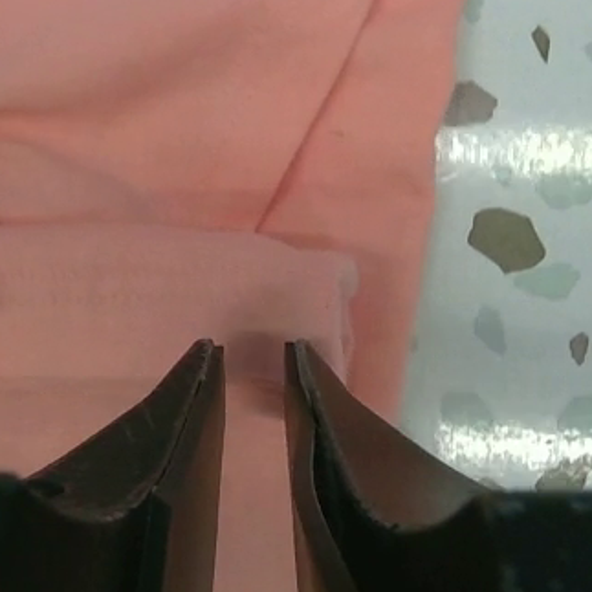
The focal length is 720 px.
**Question:** For this frame, decide whether the end effector is aligned with the salmon-pink cloth t-shirt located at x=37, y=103 to within 3 cm. Return a boolean.
**Answer:** False

